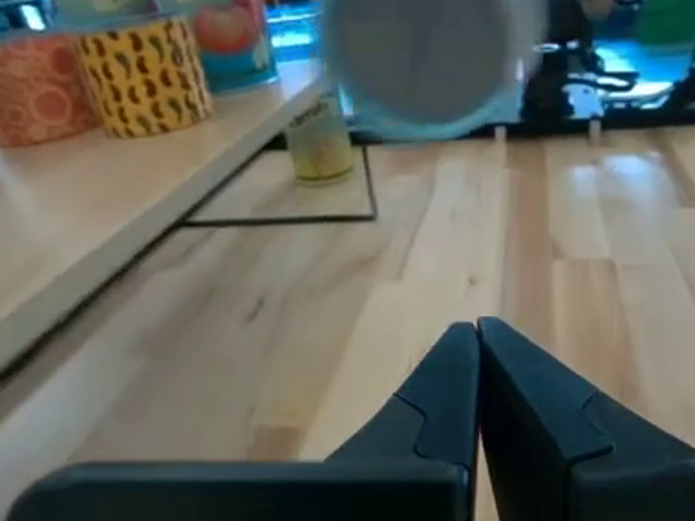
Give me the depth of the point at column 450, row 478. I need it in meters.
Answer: 0.035 m
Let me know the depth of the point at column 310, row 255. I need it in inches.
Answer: 19.9 in
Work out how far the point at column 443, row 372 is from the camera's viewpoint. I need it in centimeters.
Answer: 8.1 cm
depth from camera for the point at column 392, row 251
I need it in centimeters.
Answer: 48.6 cm
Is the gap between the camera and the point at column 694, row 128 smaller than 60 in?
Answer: Yes
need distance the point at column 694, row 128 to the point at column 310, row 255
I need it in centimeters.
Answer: 45.3 cm
